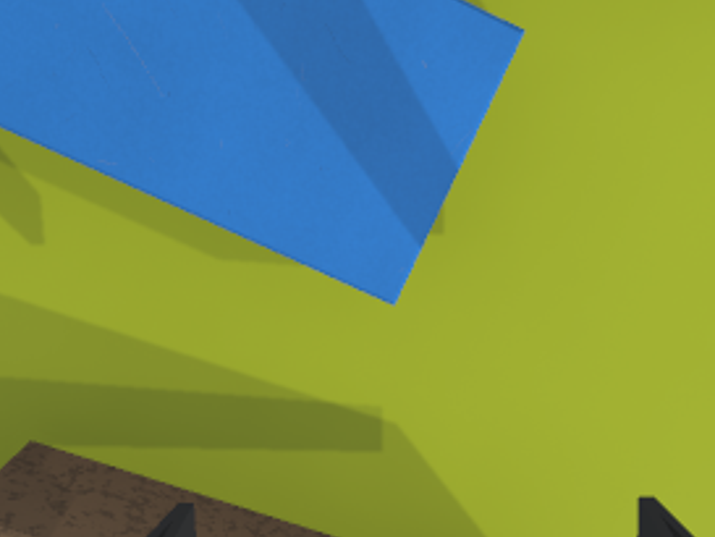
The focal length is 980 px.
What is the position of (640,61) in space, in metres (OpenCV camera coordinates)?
(0.049, -0.036, 0.167)

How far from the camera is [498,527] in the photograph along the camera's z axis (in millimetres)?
184

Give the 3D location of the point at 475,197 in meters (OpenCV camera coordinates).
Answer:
(0.021, -0.012, 0.173)

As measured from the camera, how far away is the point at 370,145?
0.473ft

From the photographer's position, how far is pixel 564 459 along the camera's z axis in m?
0.18

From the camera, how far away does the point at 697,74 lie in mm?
167

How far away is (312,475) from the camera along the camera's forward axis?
0.18 meters

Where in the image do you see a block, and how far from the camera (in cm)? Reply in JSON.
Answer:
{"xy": [116, 19], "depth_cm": 14.3}

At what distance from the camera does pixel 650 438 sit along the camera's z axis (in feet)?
0.59

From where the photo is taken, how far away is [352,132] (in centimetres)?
14.4

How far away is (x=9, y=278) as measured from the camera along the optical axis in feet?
0.59
